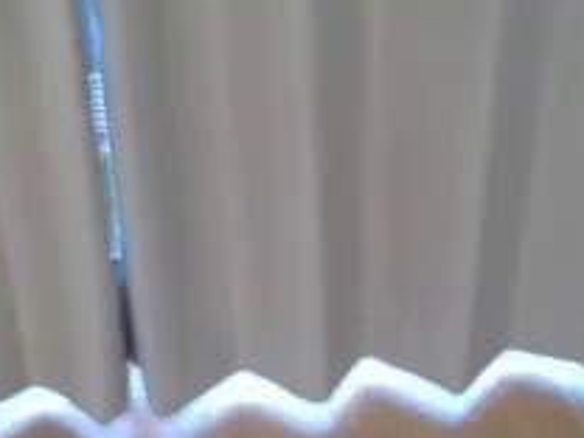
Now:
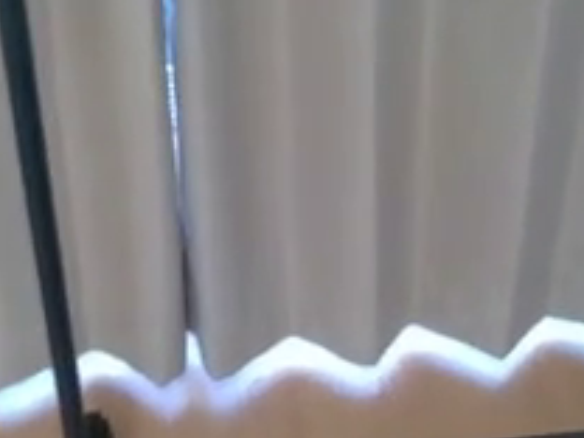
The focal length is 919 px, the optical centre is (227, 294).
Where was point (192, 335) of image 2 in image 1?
[136, 369]
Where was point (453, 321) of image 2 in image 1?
[409, 355]
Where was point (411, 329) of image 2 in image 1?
[365, 363]
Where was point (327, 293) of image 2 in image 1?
[275, 325]
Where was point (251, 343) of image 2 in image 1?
[197, 378]
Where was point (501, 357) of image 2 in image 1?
[459, 393]
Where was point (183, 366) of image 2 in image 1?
[127, 402]
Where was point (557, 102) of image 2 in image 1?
[509, 128]
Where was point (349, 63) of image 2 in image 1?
[288, 89]
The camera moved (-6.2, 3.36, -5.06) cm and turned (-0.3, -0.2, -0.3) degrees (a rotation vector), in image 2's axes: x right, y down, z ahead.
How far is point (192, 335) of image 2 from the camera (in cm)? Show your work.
Match in image 1: (136, 369)
Lens distortion: small
Without the rotation = (136, 369) rotated by (0.3, 0.2, 0.3) degrees = (139, 364)
Disparity in x = 139 - 192 = -53 px
Pixels from centre = 139 - 227 = -88 px
Depth = (focal length · move right - pixels from centre · move ahead) / disparity = (919 · (-6.2) - (-88) · (-5.06)) / (-53) = (-5697.8 - 445.28) / (-53) = -6143.08 / (-53) = 115.9 cm
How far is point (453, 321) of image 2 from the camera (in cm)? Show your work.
Match in image 1: (409, 355)
Lens distortion: small
Without the rotation = (409, 355) rotated by (0.3, 0.2, 0.3) degrees = (412, 351)
Disparity in x = 412 - 453 = -41 px
Pixels from centre = 412 - 227 = 185 px
Depth = (focal length · move right - pixels from centre · move ahead) / disparity = (919 · (-6.2) - 185 · (-5.06)) / (-41) = (-5697.8 - (-936.1)) / (-41) = -4761.7 / (-41) = 116.1 cm
